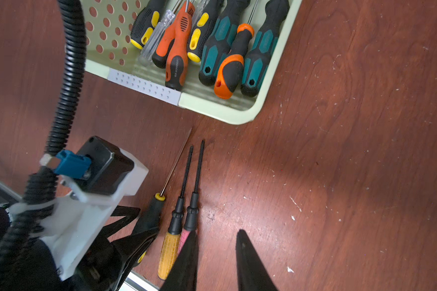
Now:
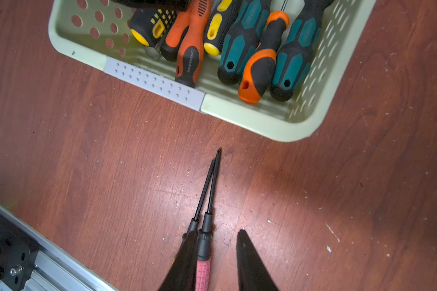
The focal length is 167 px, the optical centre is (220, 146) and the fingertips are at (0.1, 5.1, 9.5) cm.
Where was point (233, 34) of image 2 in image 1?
[208, 45]
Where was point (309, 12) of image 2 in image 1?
[267, 25]
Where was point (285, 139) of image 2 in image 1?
[240, 122]
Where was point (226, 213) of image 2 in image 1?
[209, 192]
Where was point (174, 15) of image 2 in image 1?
[162, 30]
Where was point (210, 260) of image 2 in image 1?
[198, 232]
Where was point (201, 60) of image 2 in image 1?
[186, 67]
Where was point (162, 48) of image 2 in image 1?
[153, 57]
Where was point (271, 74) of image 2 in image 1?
[239, 75]
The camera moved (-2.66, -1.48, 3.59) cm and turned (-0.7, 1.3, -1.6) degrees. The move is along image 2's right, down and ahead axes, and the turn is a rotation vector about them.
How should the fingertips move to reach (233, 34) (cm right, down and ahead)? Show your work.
In image 1: (208, 45)
Lens distortion: small
Corrected for the turn = (208, 45) rotated by (0.7, -1.3, 1.6) degrees = (207, 42)
Disparity in x = 207 - 233 = -26 px
Pixels from centre = 207 - 220 = -13 px
Depth = (focal length · move right - pixels from centre · move ahead) / disparity = (167 · (-2.66) - (-13) · 3.59) / (-26) = (-444.22 - (-46.67)) / (-26) = -397.55 / (-26) = 15.3 cm
Right of the camera ≈ 1.2 cm
Down from the camera ≈ -9.6 cm
From the fingertips = (right, down, depth) - fingertips = (1.2, -9.6, 15.3) - (0.1, 5.1, 9.5) = (1.1, -14.7, 5.8) cm
Between the fingers? no
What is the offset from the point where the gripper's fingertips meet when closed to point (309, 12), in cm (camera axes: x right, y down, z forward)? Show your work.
In image 1: (267, 25)
Lens distortion: small
Corrected for the turn = (267, 25) rotated by (0.7, -1.3, 1.6) degrees = (267, 24)
Disparity in x = 267 - 309 = -42 px
Pixels from centre = 267 - 220 = 47 px
Depth = (focal length · move right - pixels from centre · move ahead) / disparity = (167 · (-2.66) - 47 · 3.59) / (-42) = (-444.22 - 168.73) / (-42) = -612.95 / (-42) = 14.6 cm
Right of the camera ≈ 7.7 cm
Down from the camera ≈ -11.0 cm
From the fingertips = (right, down, depth) - fingertips = (7.7, -11.0, 14.6) - (0.1, 5.1, 9.5) = (7.6, -16.1, 5.1) cm
Between the fingers? no
